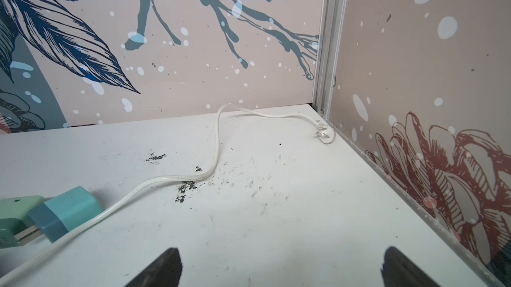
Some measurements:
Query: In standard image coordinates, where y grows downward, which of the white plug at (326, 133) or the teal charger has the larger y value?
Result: the teal charger
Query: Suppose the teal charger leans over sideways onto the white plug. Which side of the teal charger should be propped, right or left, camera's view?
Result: right
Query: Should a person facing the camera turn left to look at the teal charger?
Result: no
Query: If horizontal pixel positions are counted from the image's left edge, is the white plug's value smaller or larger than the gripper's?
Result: larger
